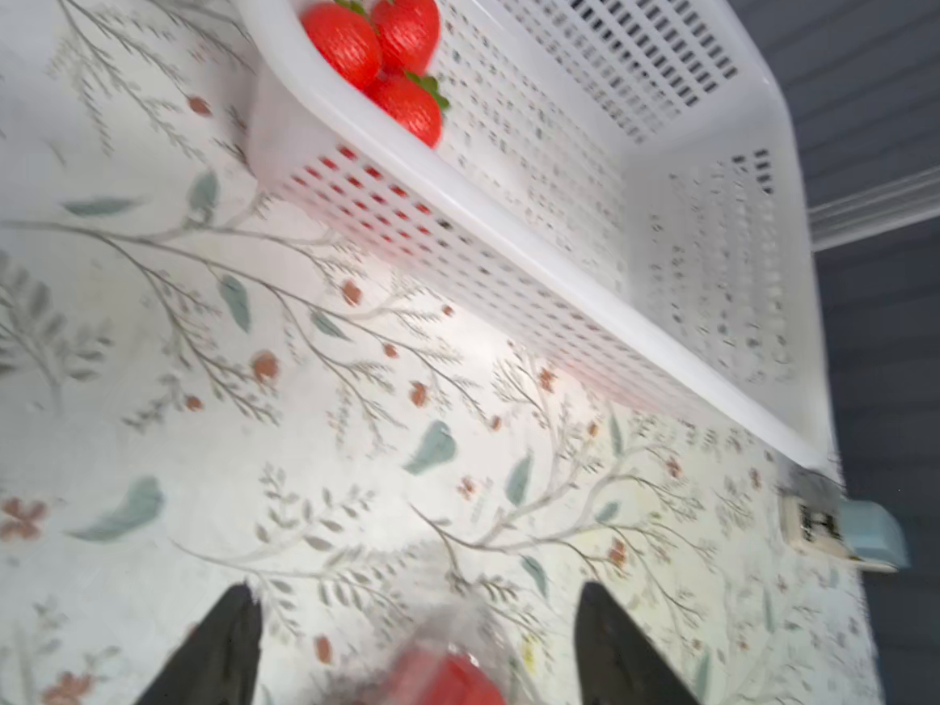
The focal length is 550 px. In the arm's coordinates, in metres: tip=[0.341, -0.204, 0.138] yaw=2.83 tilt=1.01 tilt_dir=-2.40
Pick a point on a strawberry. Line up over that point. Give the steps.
Strawberry: pixel (340, 31)
Going straight down, the gripper lands at: (193, 568)
Gap right in the image ~ 0.020 m
Gap up in the image ~ 0.197 m
Image right, in the arm's axes = (cos(yaw), sin(yaw)) = (cos(2.83), sin(2.83)) = (-0.952, 0.307)
Image up, in the arm's axes = (-sin(yaw), cos(yaw)) = (-0.307, -0.952)
Move = gap right * image right + gap up * image up = 0.020 * (-0.952, 0.307) + 0.197 * (-0.307, -0.952) = (-0.080, -0.181) m
New position = tip + move = (0.341, -0.204) + (-0.080, -0.181) = (0.261, -0.385) m
Distance to move = sqrt((-0.080)**2 + (-0.181)**2) = 0.198 m
Lined up before the move (within 0.02 m)? 0.198 >= 0.02, so no
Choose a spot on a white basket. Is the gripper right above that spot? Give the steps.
White basket: pixel (599, 213)
Going straight down, the gripper lands at: (193, 568)
Gap right in the image ~ 0.251 m
Gap up in the image ~ 0.207 m
Image right, in the arm's axes = (cos(yaw), sin(yaw)) = (cos(2.83), sin(2.83)) = (-0.952, 0.307)
Image up, in the arm's axes = (-sin(yaw), cos(yaw)) = (-0.307, -0.952)
Move = gap right * image right + gap up * image up = 0.251 * (-0.952, 0.307) + 0.207 * (-0.307, -0.952) = (-0.303, -0.120) m
New position = tip + move = (0.341, -0.204) + (-0.303, -0.120) = (0.038, -0.324) m
Distance to move = sqrt((-0.303)**2 + (-0.120)**2) = 0.326 m
Lined up (within 0.02 m)? 0.326 >= 0.02, so no
